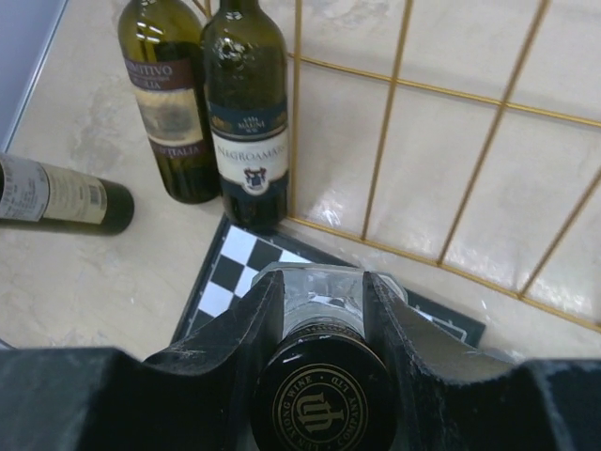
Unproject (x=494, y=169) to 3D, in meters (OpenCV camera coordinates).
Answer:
(0.209, -0.060, 0.426)

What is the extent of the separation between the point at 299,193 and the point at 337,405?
400 millimetres

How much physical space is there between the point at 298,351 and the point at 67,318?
0.578 meters

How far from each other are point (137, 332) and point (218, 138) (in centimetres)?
30.0

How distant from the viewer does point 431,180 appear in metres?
0.444

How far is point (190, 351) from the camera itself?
0.084 metres

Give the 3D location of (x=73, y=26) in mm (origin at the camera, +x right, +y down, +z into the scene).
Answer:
(-327, -287, 612)

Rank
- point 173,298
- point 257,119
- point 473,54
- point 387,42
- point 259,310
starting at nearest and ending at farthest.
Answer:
point 259,310
point 257,119
point 473,54
point 387,42
point 173,298

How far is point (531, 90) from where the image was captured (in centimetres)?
42.1

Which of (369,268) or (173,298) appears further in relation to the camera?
(173,298)

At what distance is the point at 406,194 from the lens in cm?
45.1

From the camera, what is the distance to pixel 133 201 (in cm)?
55.2

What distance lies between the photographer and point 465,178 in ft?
1.423

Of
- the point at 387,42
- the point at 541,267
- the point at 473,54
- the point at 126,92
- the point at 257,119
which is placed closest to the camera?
the point at 257,119

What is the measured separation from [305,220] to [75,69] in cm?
41.2

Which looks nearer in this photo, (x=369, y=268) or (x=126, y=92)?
(x=369, y=268)

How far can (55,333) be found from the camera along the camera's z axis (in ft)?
1.884

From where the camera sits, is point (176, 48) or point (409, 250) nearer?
point (176, 48)

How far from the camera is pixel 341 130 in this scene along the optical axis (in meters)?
0.479

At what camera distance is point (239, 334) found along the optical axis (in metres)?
0.093

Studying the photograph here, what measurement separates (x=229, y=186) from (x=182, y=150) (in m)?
0.061

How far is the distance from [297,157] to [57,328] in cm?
40.4

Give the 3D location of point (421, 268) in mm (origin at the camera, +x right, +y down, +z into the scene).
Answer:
(133, 47, 439)
